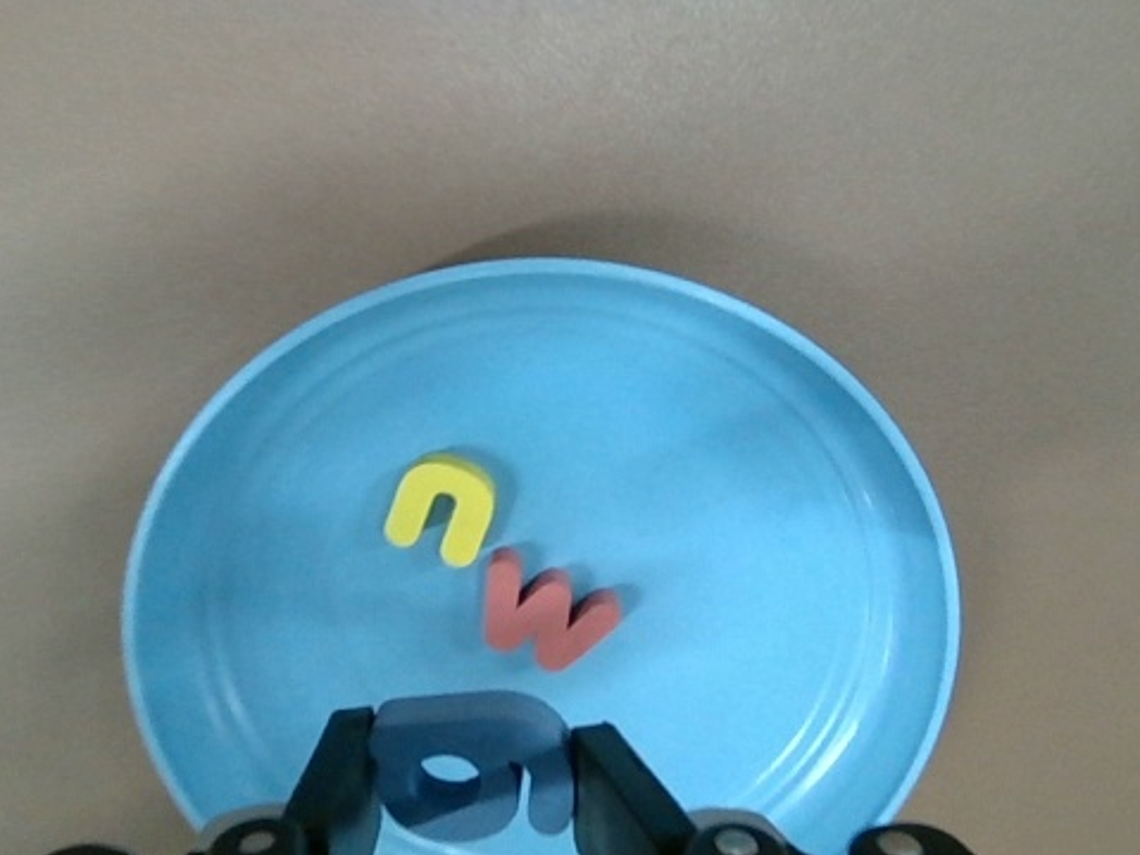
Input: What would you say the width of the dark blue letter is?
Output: Around 1.2 inches
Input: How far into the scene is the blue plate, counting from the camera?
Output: Around 9.0 inches
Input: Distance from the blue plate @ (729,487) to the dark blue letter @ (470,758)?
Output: Around 4.3 inches
